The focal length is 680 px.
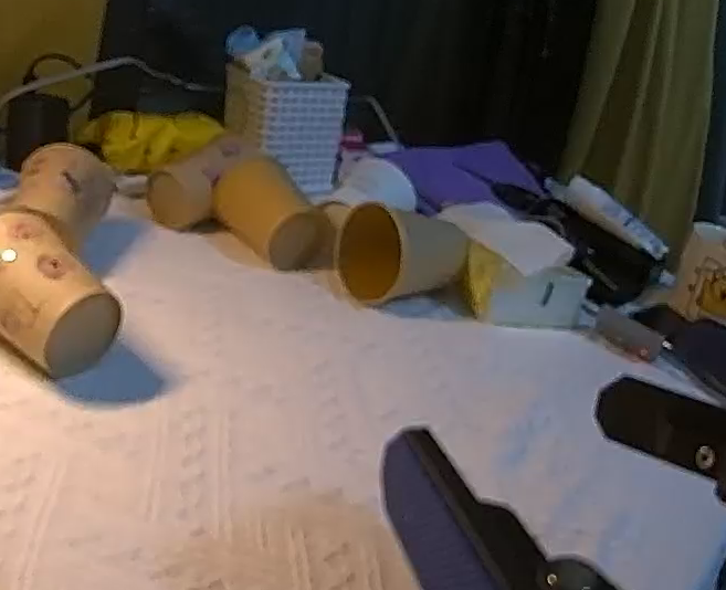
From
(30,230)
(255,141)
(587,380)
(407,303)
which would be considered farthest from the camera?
(255,141)

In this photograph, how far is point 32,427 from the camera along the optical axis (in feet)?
0.946

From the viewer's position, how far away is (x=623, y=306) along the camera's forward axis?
1.947 ft

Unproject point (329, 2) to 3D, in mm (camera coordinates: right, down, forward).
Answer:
(-31, -423, 928)

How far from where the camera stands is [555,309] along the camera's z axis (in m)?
0.514

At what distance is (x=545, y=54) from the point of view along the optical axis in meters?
1.166

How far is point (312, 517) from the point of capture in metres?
0.292

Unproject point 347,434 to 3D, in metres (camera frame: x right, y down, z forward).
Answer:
(-0.006, 0.073, 0.353)

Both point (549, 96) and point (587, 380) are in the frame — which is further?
point (549, 96)

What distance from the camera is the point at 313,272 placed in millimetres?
526

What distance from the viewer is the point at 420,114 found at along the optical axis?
1315 millimetres

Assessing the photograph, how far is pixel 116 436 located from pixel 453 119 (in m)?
1.125

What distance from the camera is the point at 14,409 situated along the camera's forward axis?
11.66 inches

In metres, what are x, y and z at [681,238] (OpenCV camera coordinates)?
(0.622, -0.098, 1.199)

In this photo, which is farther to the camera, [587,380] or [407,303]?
[407,303]

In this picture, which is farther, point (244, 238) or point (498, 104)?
point (498, 104)

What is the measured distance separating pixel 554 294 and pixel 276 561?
32.1cm

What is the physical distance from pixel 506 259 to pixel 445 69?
906 mm

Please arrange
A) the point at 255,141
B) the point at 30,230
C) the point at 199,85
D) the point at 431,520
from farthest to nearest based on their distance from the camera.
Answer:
the point at 199,85 > the point at 255,141 > the point at 30,230 > the point at 431,520

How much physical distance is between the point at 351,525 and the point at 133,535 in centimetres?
9.7

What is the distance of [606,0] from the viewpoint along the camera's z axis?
3.570 ft

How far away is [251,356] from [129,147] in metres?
0.270

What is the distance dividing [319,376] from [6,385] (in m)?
0.178
